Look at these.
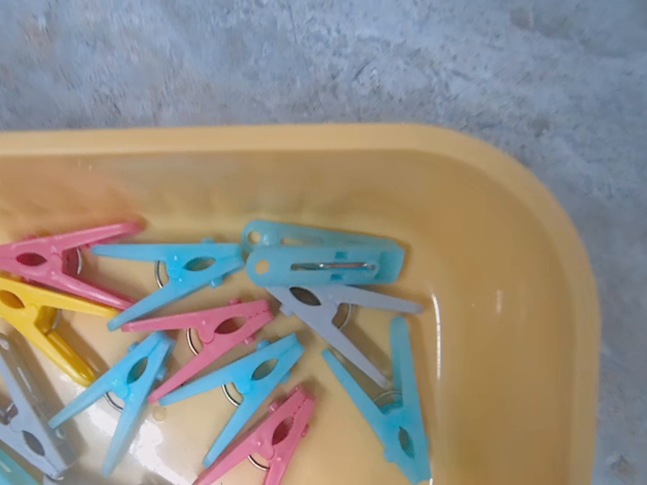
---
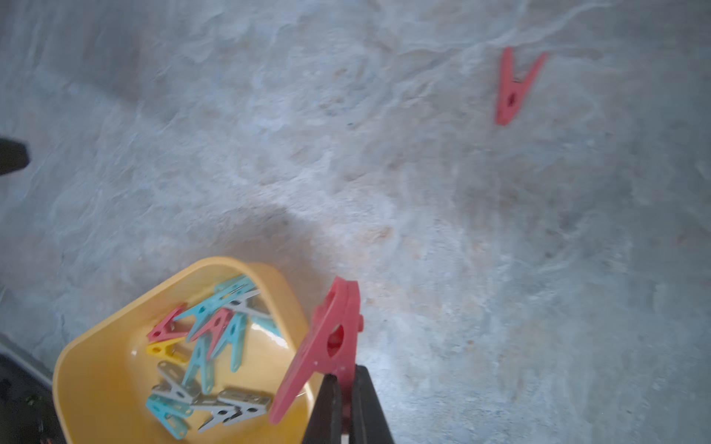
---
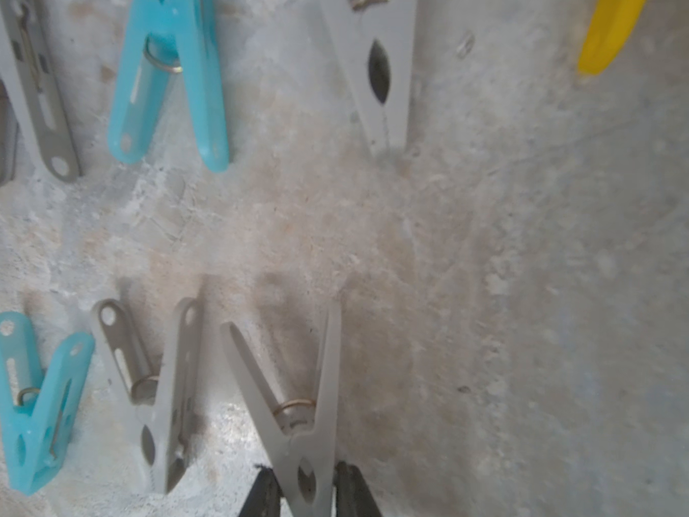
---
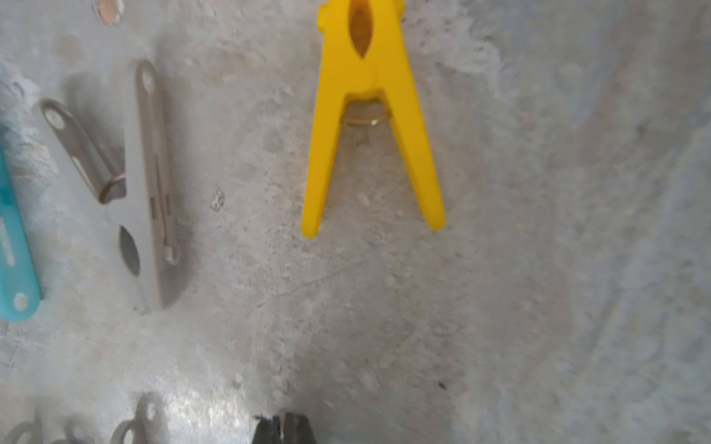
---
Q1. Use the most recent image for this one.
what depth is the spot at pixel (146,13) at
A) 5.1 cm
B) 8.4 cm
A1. B)

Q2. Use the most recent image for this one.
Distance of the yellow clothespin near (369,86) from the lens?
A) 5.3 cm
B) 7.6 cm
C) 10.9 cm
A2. B)

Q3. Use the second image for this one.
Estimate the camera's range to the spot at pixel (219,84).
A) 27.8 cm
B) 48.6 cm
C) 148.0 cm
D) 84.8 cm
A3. A)

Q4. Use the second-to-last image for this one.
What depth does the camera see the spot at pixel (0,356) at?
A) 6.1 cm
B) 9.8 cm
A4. B)

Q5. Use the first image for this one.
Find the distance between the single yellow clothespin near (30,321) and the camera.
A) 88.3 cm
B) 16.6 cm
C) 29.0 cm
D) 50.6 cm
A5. B)

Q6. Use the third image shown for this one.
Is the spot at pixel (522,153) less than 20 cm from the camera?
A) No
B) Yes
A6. B)

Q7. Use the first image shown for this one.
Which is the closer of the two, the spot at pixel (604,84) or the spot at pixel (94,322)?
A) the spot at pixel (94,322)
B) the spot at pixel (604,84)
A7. A)

